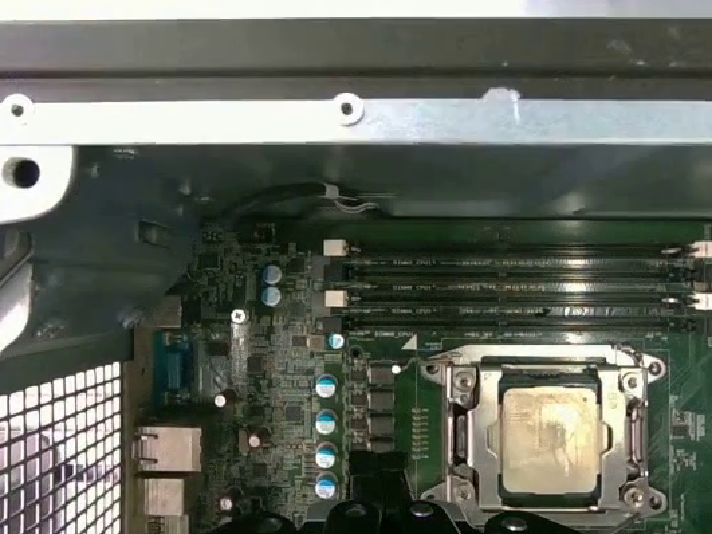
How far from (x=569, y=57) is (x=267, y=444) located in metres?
0.193

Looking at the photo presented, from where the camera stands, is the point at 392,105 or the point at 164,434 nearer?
the point at 392,105

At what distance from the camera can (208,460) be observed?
22.3 centimetres

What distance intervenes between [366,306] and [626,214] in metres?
0.115

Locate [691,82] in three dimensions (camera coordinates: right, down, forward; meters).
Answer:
(0.050, -0.027, 0.079)

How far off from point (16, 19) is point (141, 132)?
1.00 inches

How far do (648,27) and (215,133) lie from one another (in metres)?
0.065

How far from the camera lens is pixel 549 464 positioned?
0.216 m

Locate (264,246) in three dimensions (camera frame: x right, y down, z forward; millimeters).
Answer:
(-39, -9, 228)

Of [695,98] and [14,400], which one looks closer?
[695,98]

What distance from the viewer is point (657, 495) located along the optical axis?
0.223 metres

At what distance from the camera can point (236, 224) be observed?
0.227m

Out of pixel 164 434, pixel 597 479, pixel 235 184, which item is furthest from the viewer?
pixel 597 479

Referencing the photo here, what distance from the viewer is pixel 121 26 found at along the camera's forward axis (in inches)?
3.08

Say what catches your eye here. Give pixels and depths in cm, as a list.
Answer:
- lowered cpu cover (543, 376): 22.0 cm

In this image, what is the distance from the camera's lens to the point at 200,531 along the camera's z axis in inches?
8.71

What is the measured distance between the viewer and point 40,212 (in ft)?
0.264

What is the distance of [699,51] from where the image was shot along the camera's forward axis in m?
0.078
